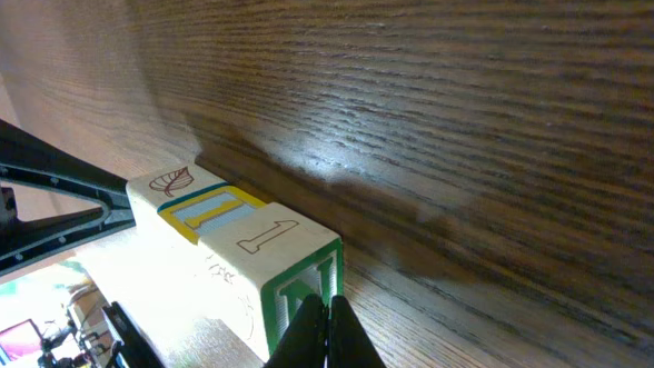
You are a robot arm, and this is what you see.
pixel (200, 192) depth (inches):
5
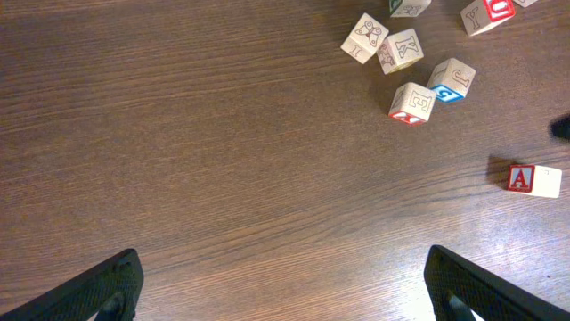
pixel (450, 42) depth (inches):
13
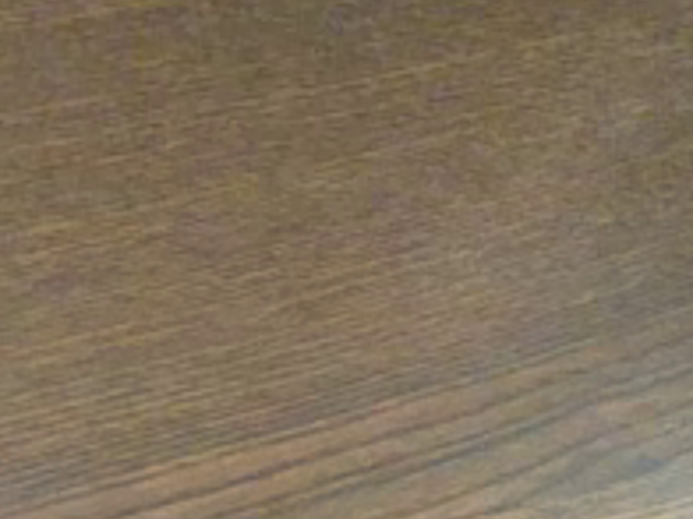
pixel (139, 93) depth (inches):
11
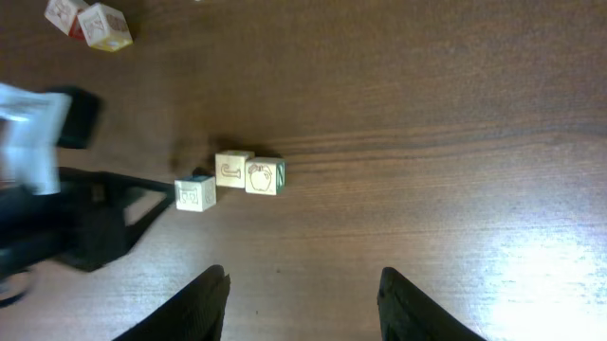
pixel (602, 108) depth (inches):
10
